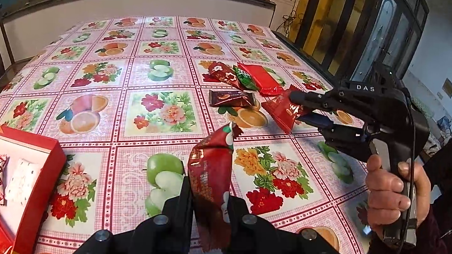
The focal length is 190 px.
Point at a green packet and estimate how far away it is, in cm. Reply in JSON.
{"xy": [245, 77], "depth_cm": 32.9}
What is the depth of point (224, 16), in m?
1.280
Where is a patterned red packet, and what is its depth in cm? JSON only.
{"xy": [222, 72], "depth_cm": 34.4}
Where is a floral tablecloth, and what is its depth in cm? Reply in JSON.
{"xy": [158, 109], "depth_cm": 26.3}
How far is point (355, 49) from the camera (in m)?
1.257
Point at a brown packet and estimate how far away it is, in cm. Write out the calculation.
Pixel: (231, 98)
Endpoints: (208, 98), (253, 99)
Size in the image = √((253 - 208)² + (99 - 98)²) = 45 px
Physical size ≈ 7.4 cm
Distance from the camera = focal length · physical size / size in the image = 190 · 7.4 / 45 = 31.2 cm
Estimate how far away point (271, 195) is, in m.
0.190
